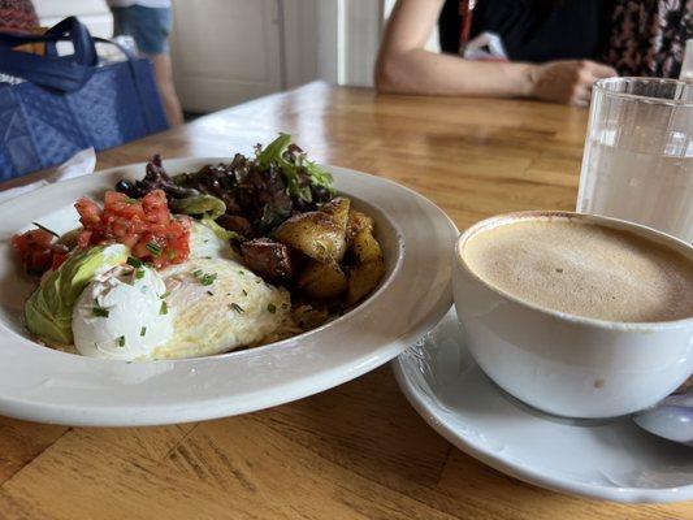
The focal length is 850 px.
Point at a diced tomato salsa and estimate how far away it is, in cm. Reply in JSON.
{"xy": [137, 226], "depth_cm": 44.5}
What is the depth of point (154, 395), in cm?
34.3
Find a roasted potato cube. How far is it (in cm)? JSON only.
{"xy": [313, 237], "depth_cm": 46.9}
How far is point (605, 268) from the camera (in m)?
0.376
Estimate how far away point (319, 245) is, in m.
0.468
